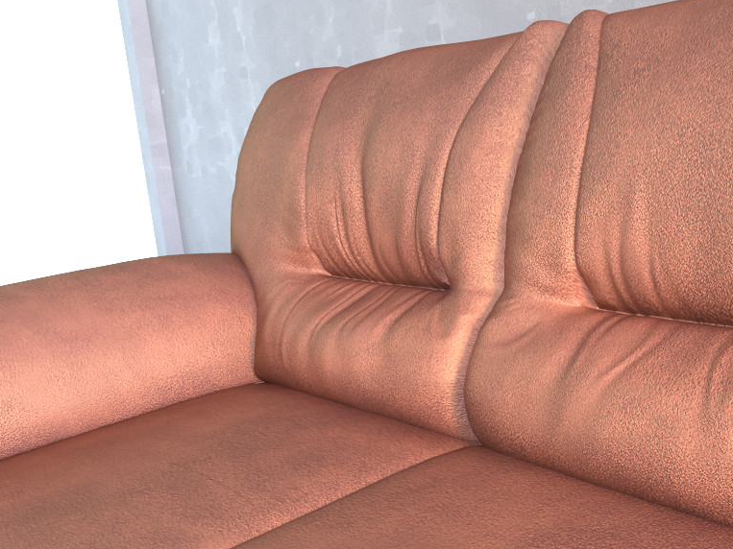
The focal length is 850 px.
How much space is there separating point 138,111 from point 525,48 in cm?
304

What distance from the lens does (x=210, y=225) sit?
12.4ft

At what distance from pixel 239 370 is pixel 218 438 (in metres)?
0.33

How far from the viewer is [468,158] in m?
1.14

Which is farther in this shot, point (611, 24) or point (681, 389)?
point (611, 24)

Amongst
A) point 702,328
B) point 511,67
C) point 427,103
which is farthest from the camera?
point 427,103

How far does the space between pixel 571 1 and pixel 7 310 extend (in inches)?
61.0

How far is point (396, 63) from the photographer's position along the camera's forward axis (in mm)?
1376

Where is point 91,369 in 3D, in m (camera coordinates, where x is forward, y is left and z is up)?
(1.32, 0.43, -0.15)

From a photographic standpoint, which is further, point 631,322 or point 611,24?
point 611,24

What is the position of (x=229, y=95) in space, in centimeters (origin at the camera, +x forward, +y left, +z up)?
(345, 56, 72)

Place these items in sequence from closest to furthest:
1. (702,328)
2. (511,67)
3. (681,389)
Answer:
(681,389) < (702,328) < (511,67)

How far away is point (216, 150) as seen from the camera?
3.61 metres

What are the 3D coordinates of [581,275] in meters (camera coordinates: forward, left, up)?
(1.02, -0.25, 0.00)

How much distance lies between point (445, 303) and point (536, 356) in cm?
20

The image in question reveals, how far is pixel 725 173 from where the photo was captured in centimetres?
86

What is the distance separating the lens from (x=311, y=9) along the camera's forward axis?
2.94 metres

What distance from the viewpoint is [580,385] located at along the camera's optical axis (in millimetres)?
911

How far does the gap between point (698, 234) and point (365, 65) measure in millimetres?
736

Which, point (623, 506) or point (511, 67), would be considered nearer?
point (623, 506)

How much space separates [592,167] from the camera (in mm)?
983

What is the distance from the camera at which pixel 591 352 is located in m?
0.94

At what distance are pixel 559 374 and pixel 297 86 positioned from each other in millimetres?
826
